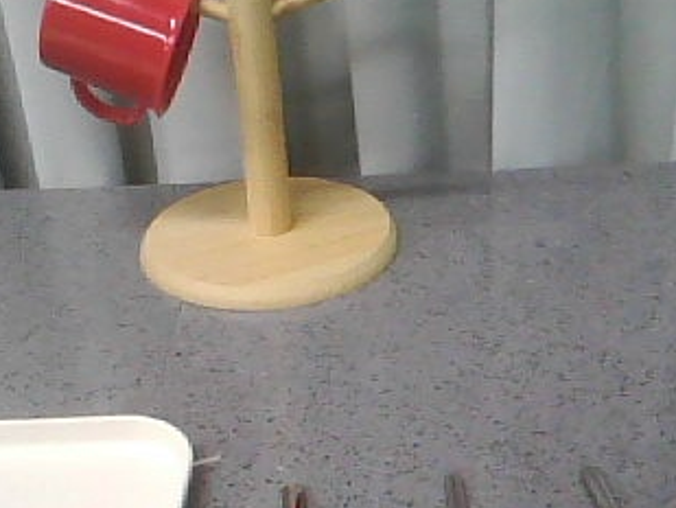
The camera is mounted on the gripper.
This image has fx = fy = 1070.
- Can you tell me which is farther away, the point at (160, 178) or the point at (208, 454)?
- The point at (160, 178)
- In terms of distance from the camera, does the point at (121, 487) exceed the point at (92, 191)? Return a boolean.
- False
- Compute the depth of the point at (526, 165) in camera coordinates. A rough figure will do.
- 715mm
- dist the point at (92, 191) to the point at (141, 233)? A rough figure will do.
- 78mm
